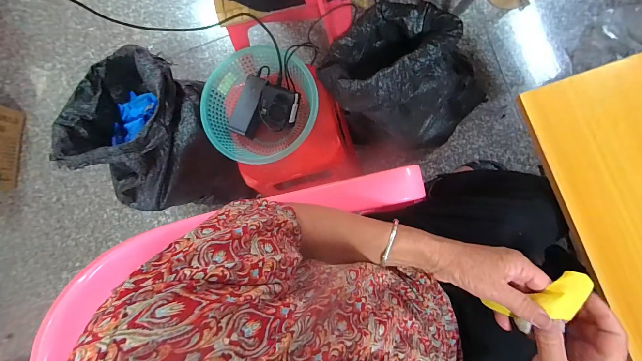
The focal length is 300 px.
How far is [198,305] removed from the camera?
6.76 inches

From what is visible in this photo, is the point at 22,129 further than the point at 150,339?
Yes

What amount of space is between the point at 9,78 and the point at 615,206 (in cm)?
186.3

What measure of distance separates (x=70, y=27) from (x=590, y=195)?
5.356ft

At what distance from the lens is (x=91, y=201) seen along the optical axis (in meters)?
1.071

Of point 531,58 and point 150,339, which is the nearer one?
point 150,339

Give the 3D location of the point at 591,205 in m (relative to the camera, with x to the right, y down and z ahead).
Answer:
(0.339, 0.032, 0.379)

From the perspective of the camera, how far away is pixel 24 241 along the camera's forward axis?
1.121m

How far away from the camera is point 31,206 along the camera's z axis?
1107mm

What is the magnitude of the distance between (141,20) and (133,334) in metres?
1.298

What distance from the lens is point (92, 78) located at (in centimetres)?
70.7

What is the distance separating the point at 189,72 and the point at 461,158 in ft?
3.119

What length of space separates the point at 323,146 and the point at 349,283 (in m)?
0.445

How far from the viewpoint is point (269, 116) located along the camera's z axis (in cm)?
64.0

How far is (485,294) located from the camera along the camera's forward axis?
0.309 m

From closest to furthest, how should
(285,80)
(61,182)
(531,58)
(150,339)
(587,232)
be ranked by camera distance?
(150,339)
(587,232)
(285,80)
(531,58)
(61,182)

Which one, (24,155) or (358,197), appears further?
(24,155)

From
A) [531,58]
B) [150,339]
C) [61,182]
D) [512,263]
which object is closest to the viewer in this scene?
[150,339]

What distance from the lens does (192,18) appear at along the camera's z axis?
43.10 inches

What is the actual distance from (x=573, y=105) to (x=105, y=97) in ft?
3.048

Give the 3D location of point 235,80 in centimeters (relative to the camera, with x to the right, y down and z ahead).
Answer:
(-19.5, -22.7, 68.3)

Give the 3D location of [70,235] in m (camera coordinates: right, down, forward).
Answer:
(-0.899, 0.199, 1.084)

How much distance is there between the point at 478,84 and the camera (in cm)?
90.0
